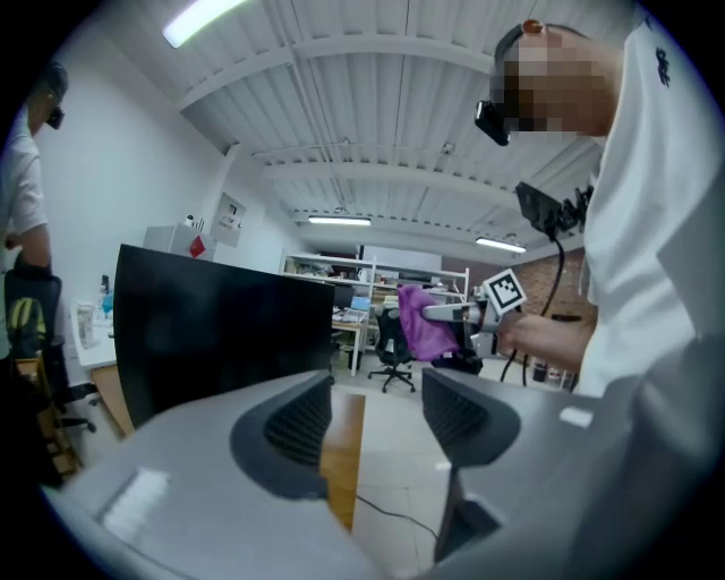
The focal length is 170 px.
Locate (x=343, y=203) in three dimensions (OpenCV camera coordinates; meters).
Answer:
(-0.399, -1.498, 2.821)

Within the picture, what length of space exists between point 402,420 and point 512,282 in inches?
62.13

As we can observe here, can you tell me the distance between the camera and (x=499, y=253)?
11.042ft

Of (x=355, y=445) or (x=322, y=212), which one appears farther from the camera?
(x=322, y=212)

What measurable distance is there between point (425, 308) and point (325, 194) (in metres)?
2.906

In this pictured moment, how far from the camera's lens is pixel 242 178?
163.1cm

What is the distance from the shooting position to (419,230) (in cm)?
321.9

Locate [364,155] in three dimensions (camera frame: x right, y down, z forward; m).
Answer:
(-0.027, -1.549, 1.707)

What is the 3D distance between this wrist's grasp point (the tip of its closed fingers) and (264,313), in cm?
35.6

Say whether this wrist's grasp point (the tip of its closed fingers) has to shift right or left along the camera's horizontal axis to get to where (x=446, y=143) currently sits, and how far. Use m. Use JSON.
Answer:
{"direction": "right", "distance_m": 0.784}

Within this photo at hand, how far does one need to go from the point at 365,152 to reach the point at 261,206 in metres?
1.606

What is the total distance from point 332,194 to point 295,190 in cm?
64.1

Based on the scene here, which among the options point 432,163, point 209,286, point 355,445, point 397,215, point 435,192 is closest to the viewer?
point 209,286

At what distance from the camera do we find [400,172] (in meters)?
1.773

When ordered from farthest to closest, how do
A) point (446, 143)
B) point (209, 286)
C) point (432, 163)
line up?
point (432, 163) > point (446, 143) > point (209, 286)

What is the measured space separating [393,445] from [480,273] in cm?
442.2

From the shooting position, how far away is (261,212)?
2.130m

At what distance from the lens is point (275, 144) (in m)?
1.530

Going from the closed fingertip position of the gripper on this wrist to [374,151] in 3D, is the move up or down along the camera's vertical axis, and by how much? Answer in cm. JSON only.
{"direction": "up", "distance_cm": 159.2}

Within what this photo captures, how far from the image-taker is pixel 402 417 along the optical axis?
1.332 metres

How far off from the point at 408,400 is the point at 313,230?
139.31 inches

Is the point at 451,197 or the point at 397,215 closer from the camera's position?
the point at 451,197

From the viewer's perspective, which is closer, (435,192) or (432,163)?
(432,163)

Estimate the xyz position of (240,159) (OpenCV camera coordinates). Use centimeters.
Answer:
(-151.1, -155.6, 149.0)

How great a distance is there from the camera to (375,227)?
3.386 meters

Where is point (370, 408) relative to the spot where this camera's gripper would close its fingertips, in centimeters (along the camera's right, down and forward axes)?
(3.5, 109.6, 133.0)

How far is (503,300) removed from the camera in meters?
0.243
